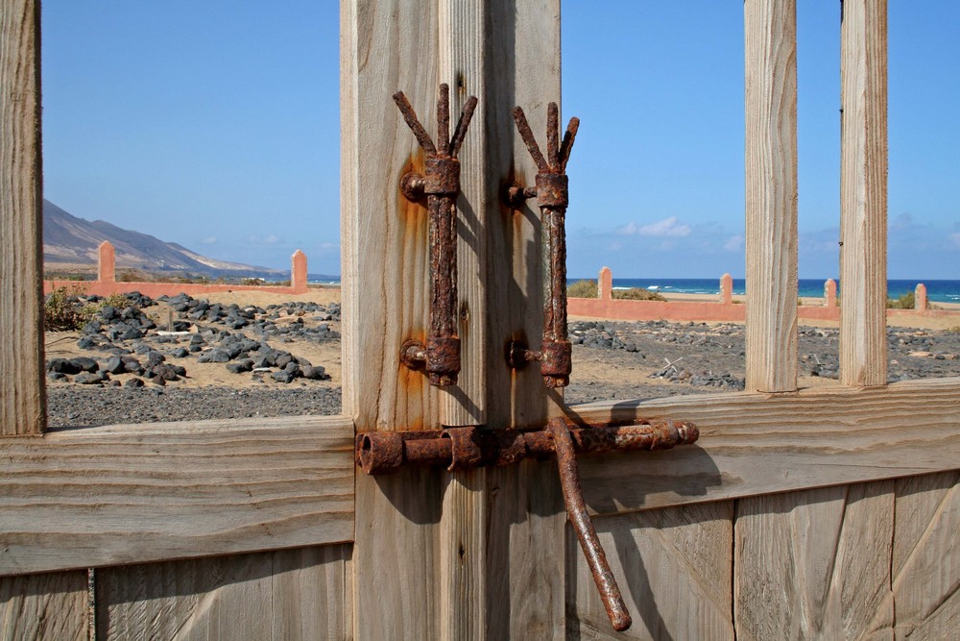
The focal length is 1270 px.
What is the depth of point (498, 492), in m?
1.34
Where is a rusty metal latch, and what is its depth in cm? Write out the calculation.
Position in the image: (531, 447)
Opposite edges: (358, 435), (695, 441)
Size in the image = √((695 − 358)² + (441 − 435)²) = 337 px
Real size ≈ 35.0 cm
Depth = focal length × real size ÷ size in the image = 1270 × 35.0 ÷ 337 = 131.9 cm
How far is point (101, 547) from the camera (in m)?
1.28
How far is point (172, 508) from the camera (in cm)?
129.4
